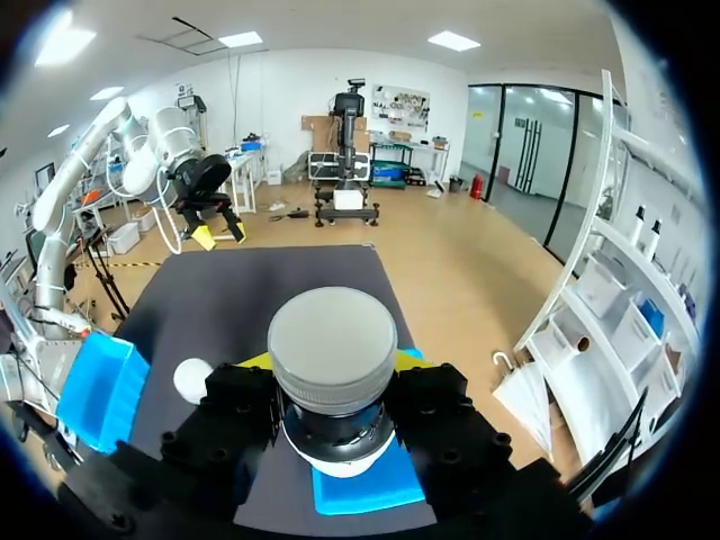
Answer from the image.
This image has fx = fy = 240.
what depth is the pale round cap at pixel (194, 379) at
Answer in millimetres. 155mm, roughly.
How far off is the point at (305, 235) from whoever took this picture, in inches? Somewhere near 92.7in.
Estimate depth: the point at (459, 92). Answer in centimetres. It's about 336.2cm away.
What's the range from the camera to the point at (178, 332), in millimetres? Somewhere near 403mm.
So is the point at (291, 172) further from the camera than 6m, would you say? Nope
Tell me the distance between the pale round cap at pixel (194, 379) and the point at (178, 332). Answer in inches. 13.5in or so.
